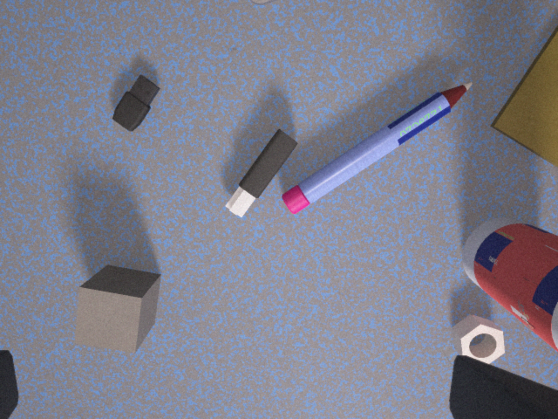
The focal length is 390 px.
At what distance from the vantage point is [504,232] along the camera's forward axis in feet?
0.705

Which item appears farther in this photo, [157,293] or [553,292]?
[157,293]

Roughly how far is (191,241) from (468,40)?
0.648ft

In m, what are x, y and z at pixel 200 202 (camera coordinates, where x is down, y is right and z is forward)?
(-0.005, -0.048, 0.236)

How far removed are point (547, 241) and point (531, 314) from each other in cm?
3.9

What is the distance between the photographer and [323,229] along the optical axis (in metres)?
0.239

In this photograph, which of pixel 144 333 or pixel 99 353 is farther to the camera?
pixel 99 353

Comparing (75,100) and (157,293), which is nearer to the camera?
(75,100)

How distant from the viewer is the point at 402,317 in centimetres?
25.1

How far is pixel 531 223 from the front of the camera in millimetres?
236

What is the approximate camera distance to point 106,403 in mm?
267

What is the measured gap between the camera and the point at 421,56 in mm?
217

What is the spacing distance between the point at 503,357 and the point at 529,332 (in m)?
0.024

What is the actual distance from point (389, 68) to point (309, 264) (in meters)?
0.125

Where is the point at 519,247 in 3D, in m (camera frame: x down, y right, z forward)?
(0.019, 0.122, 0.196)

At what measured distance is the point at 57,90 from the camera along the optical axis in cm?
22.3

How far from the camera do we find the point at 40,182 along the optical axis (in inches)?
9.23

